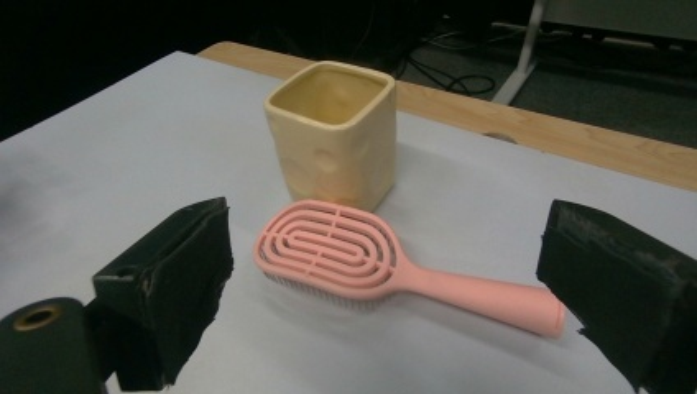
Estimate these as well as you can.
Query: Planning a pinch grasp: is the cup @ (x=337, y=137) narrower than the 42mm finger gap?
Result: Nope.
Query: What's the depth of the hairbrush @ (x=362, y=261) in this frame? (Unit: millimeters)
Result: 260
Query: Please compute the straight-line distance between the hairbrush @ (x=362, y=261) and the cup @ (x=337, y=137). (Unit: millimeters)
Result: 91
